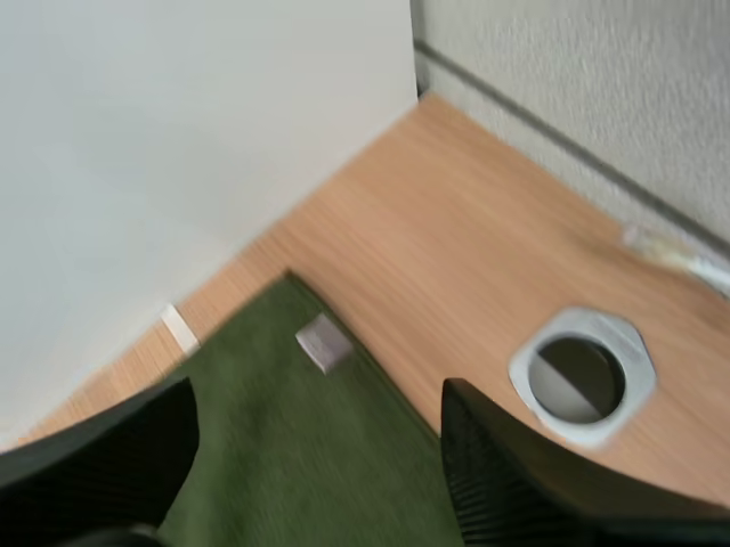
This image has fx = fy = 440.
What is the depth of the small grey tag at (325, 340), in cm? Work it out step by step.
Physical size ~ 2.7 cm
Edges: (309, 355), (338, 329)
Size in pixels = sqrt((338 - 309)**2 + (355 - 329)**2) = 39 px
Distance = focal length * physical size / size in pixels = 440 * 2.7 / 39 = 30.5 cm
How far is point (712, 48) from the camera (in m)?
0.20
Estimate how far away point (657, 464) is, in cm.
24.8
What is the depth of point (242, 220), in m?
0.34
